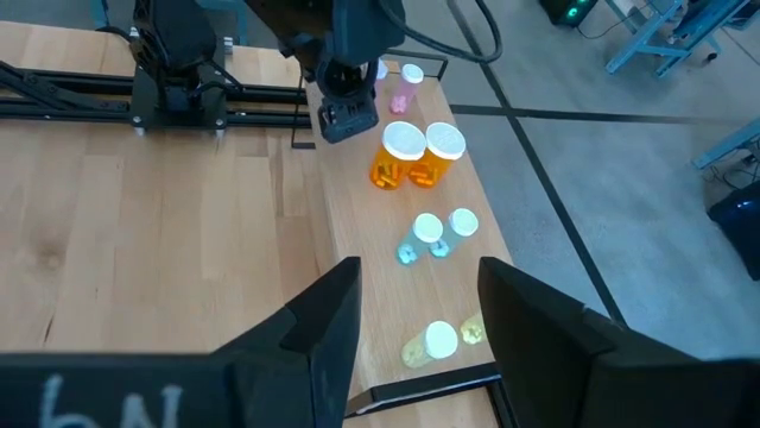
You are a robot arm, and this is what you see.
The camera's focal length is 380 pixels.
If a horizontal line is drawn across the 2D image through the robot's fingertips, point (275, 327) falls below it.
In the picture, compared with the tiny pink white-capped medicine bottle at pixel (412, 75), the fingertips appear lower.
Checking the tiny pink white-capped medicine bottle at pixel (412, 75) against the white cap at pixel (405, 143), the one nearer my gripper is the white cap.
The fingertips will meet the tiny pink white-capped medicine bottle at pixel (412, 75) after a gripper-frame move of 1.1 inches to the right, 1.9 inches up and 15.6 inches forward.
